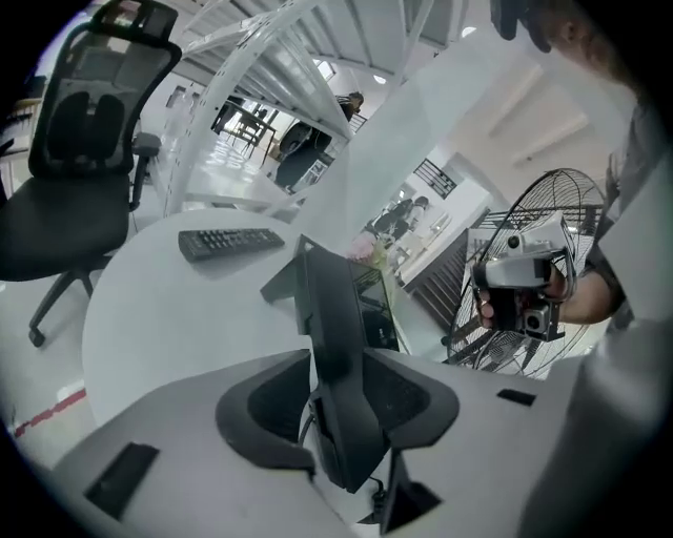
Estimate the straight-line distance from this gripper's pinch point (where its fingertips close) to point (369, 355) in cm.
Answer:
1.9

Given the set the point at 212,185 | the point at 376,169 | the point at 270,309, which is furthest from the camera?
the point at 376,169

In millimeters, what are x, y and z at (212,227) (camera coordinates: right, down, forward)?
(-179, -62, 194)

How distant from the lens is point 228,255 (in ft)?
0.58

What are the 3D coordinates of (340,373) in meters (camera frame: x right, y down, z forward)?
(0.003, 0.074, 0.102)

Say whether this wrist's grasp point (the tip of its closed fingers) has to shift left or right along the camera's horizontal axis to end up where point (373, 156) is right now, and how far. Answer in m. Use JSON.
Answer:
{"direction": "right", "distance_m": 0.127}

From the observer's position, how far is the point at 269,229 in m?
0.28

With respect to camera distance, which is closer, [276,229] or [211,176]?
[276,229]

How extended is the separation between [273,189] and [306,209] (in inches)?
10.74

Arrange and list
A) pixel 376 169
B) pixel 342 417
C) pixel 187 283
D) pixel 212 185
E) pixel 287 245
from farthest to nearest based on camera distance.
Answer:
pixel 376 169 → pixel 212 185 → pixel 287 245 → pixel 187 283 → pixel 342 417

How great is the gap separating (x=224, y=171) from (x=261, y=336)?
26.00 inches

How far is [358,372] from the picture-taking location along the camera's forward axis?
10.9cm

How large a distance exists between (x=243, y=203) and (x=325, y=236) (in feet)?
1.05

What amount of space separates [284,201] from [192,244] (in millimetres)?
517

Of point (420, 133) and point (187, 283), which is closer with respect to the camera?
point (187, 283)

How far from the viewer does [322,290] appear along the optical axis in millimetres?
119

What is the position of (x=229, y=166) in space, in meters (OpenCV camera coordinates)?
(-0.465, -0.457, 0.549)

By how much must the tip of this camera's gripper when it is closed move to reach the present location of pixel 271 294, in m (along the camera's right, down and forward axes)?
(-0.080, -0.025, 0.063)

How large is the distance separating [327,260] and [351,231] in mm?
487

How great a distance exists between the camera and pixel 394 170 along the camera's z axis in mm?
484

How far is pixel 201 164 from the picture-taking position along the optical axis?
15.59 inches

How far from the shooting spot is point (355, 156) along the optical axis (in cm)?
49.6

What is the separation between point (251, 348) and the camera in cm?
13.0

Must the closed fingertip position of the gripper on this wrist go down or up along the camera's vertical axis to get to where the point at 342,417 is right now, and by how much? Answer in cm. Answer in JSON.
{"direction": "down", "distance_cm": 5.2}

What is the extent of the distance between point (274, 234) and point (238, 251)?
0.344 feet

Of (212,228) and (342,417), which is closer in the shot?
(342,417)

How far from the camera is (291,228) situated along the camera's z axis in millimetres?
363
